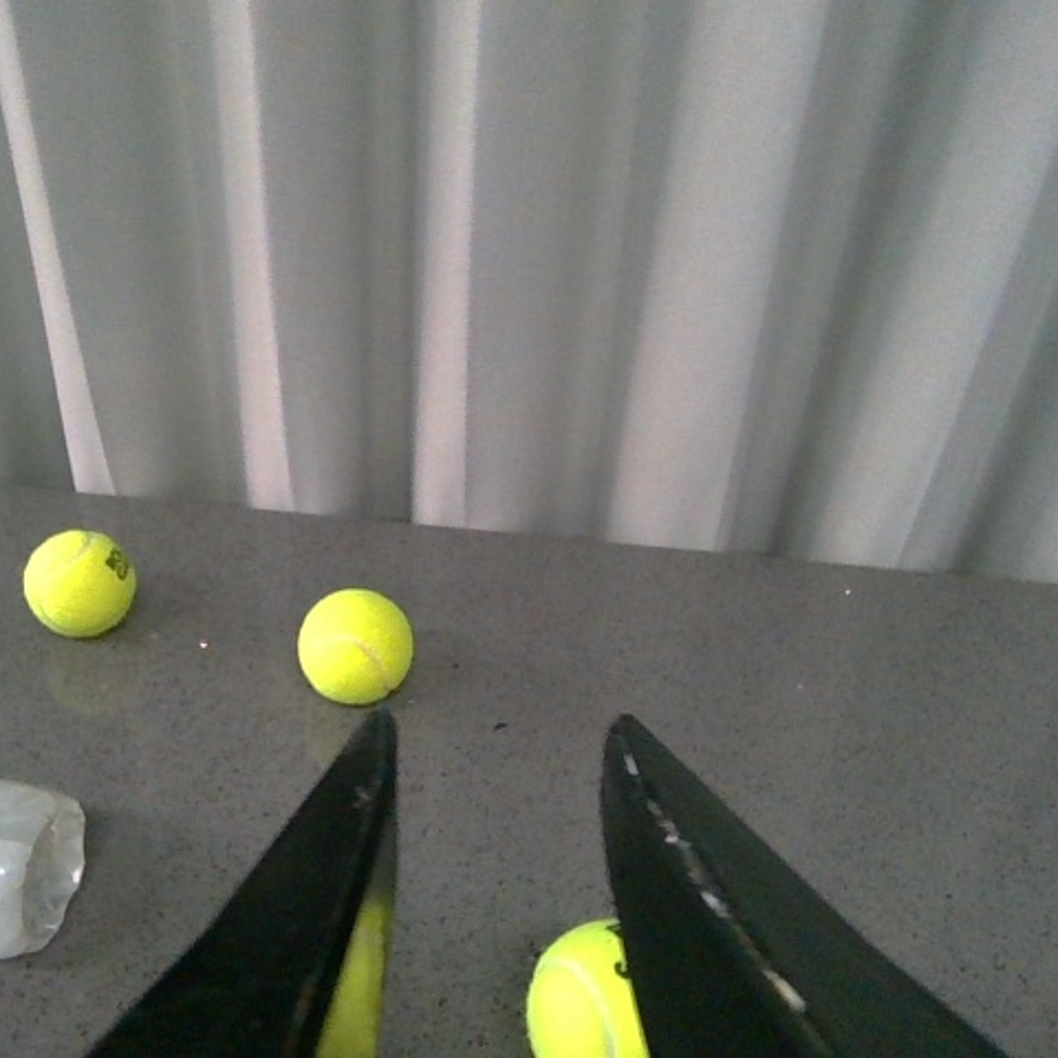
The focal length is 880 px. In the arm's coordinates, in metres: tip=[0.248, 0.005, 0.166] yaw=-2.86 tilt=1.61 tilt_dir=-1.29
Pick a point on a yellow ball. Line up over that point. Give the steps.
Yellow ball: at (580, 999)
Going straight down, the gripper lands: below the image
Offset right in the image: about 0.049 m
Offset up in the image: about 0.123 m
Image right, in the arm's axes = (cos(yaw), sin(yaw)) = (cos(-2.86), sin(-2.86)) = (-0.961, -0.278)
Image up, in the arm's axes = (-sin(yaw), cos(yaw)) = (0.278, -0.961)
Move = offset right * image right + offset up * image up = 0.049 * (-0.961, -0.278) + 0.123 * (0.278, -0.961) = (-0.013, -0.132) m
Target = tip + move = (0.248, 0.005) + (-0.013, -0.132) = (0.235, -0.127) m
Length of the move = sqrt((-0.013)^2 + (-0.132)^2) = 0.133 m
Lined up before moving (within 0.02 m)? 0.133 >= 0.02, so no
